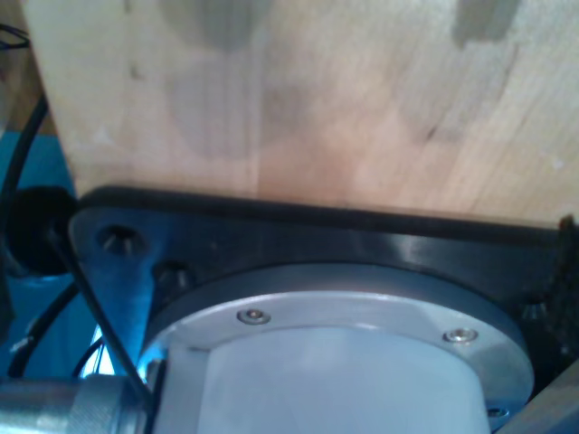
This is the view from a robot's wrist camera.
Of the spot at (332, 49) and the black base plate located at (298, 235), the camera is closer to the spot at (332, 49).
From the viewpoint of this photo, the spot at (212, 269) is 0.144 meters away.
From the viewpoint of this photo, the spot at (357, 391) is 0.136 meters away.
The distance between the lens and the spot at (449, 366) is 0.150 meters.
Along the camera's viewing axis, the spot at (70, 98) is 0.111 meters out.
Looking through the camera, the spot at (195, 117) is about 0.113 meters away.
